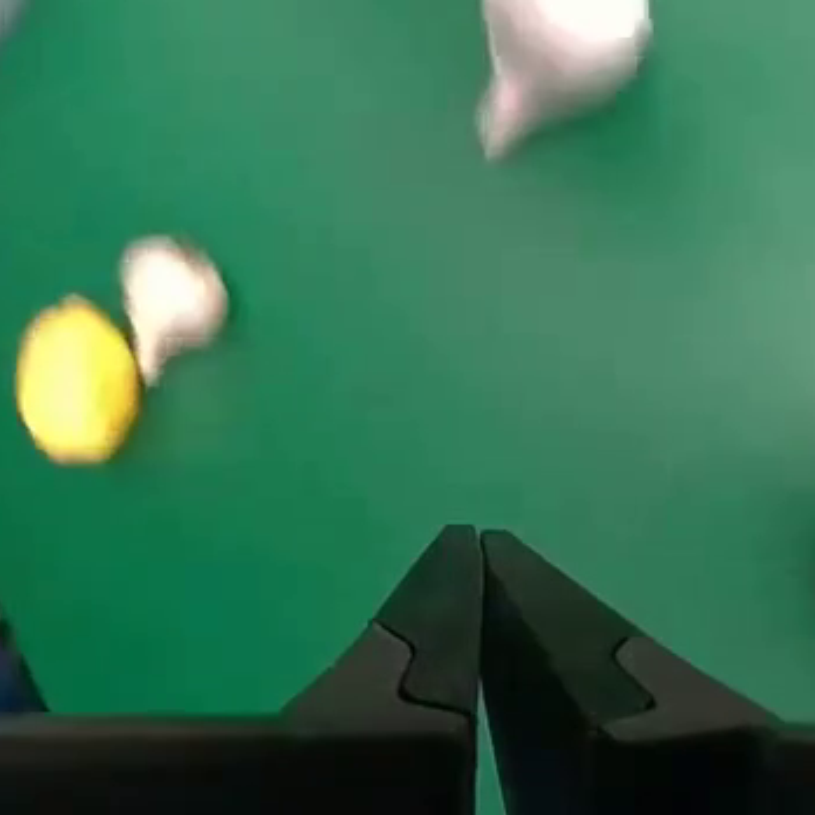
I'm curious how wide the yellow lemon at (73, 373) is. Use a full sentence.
The yellow lemon at (73, 373) is approximately 5.2 centimetres in width.
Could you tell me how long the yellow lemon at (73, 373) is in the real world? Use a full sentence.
End to end, the yellow lemon at (73, 373) spans about 7.8 centimetres.
